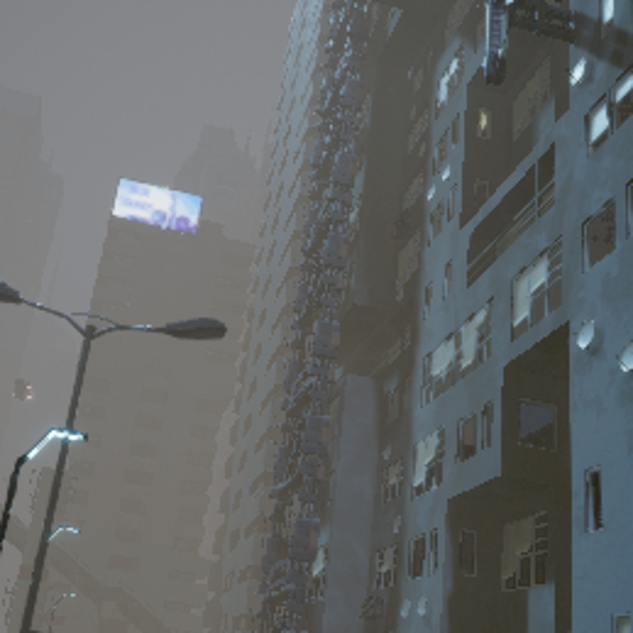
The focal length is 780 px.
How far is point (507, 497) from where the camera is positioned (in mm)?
21725

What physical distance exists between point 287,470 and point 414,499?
8171 mm

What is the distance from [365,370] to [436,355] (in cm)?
713

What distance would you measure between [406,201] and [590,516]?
19546 mm

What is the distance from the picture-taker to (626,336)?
16640mm

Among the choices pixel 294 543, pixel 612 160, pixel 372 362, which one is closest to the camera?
pixel 612 160

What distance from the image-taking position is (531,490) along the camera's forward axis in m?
20.9

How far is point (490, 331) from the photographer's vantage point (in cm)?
2307

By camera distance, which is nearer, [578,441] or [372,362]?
[578,441]

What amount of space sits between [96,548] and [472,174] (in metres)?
57.4

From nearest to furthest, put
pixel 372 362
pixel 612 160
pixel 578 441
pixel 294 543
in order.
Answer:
1. pixel 578 441
2. pixel 612 160
3. pixel 294 543
4. pixel 372 362

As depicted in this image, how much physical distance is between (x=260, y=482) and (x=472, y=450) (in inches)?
1240

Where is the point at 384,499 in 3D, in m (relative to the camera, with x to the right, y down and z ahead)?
(2.33, 6.69, 27.76)

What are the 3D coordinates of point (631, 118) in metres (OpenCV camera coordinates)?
(6.68, -4.09, 18.69)

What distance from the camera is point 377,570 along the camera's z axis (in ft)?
87.5

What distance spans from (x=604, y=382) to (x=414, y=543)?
9.84 m

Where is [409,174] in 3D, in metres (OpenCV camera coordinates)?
(3.54, -5.49, 33.72)

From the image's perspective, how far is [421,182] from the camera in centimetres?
3241

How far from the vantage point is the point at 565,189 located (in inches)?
814

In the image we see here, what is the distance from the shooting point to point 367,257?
32.7 metres

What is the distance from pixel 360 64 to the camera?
3759 cm

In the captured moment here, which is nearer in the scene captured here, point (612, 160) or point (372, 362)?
point (612, 160)
